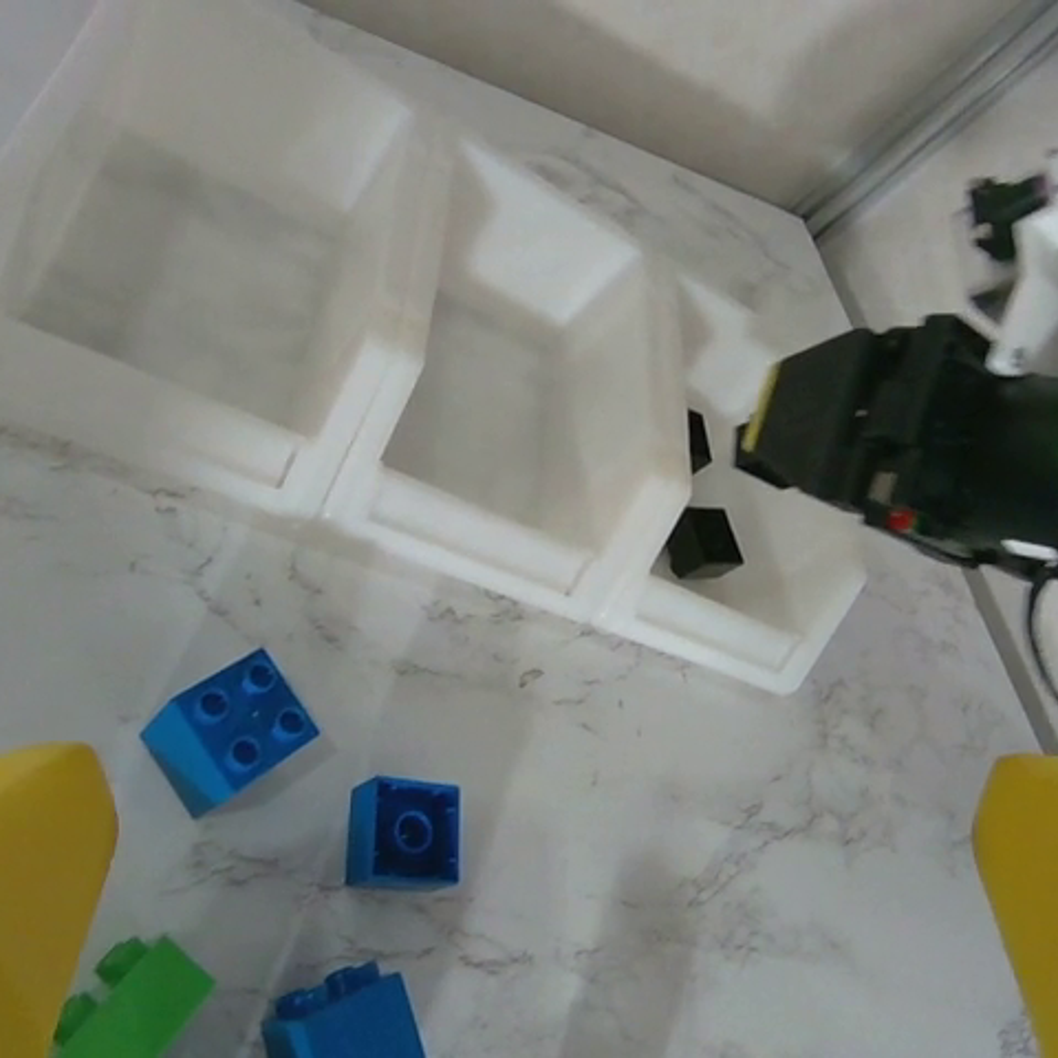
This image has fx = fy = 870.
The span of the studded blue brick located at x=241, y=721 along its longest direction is two inches.
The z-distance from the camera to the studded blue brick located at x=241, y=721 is ten inches.
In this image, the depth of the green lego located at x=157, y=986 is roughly eight inches.
